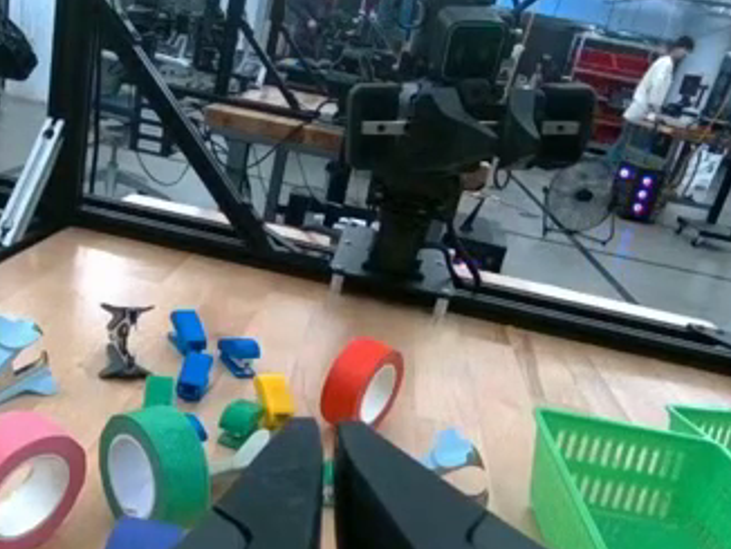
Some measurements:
Q: Is the blue roll near column 144, row 541 right of the gripper or left of it?
A: left
Q: The orange tape roll near column 368, row 368: still ahead of the fingertips after they advance 690mm in the direction they face? Reply YES or NO.
A: NO
Q: How much more forward travel do the fingers need to be level with the blue roll near column 144, row 541, in millimeters? Just the number.
A: 123
Q: Please say whether the orange tape roll near column 368, row 368 lies to the right of the robot's hand. Reply YES or NO.
A: YES
